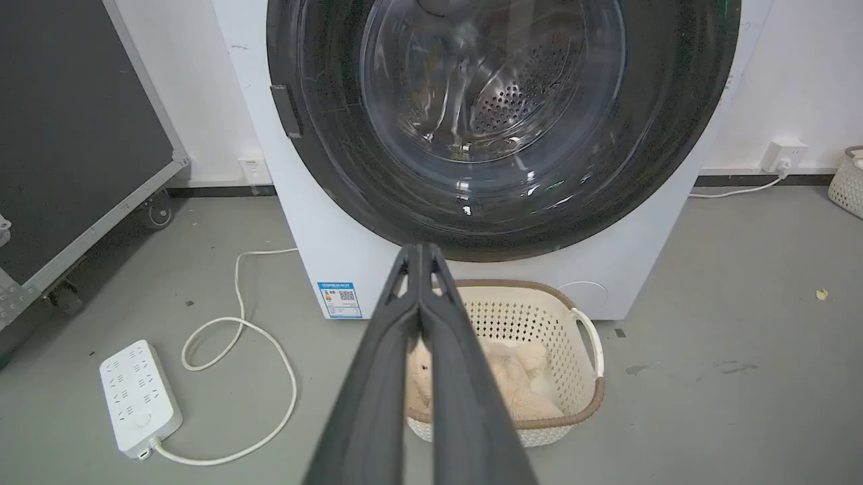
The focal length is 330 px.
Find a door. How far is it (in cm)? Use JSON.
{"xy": [674, 135], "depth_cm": 36.0}
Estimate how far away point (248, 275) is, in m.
0.858
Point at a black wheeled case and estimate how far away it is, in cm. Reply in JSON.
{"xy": [67, 135], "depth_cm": 72.3}
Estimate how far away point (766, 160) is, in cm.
95.8
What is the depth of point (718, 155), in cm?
96.7
